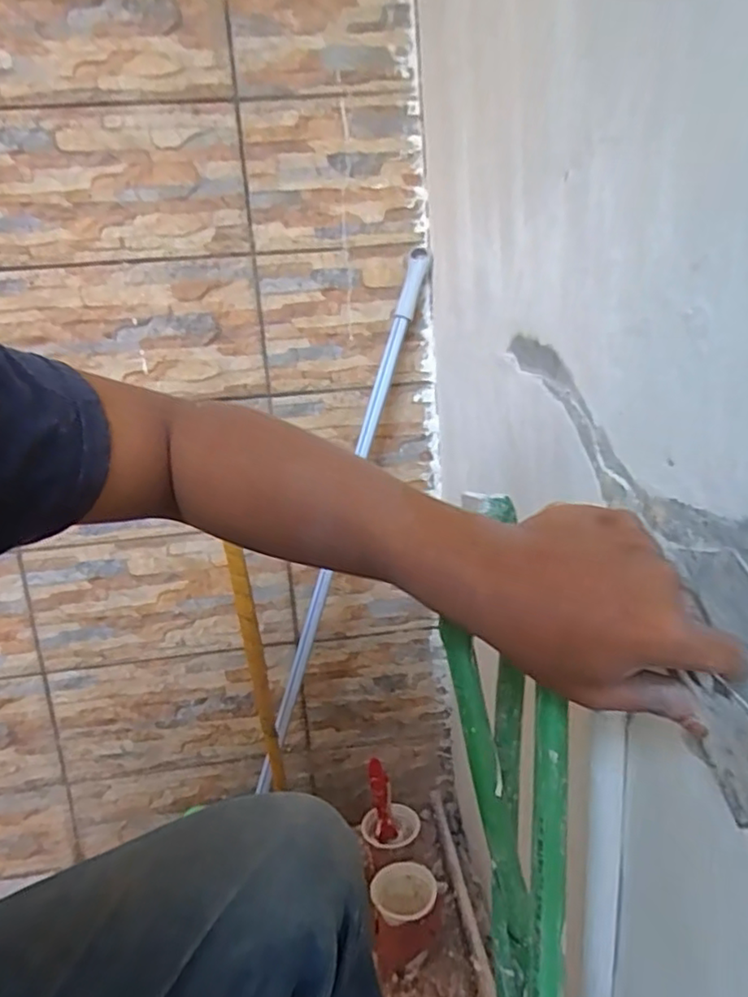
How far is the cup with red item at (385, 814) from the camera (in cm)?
97.2
